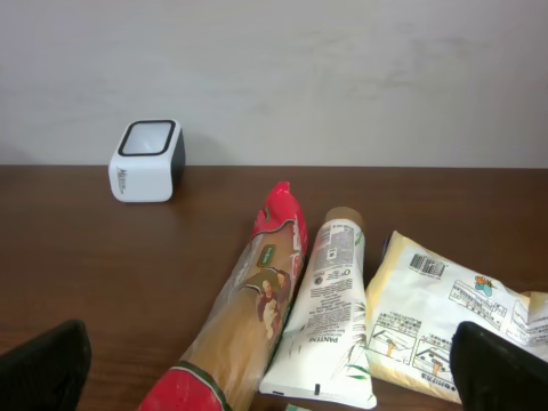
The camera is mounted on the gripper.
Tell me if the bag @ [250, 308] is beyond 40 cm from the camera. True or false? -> false
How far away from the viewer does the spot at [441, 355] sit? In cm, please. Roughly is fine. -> 25 cm
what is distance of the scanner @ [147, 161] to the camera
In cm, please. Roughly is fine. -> 51 cm
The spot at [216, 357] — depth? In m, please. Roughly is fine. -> 0.22 m
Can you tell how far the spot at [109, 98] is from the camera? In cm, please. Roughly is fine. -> 61 cm
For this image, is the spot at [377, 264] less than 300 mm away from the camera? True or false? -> false
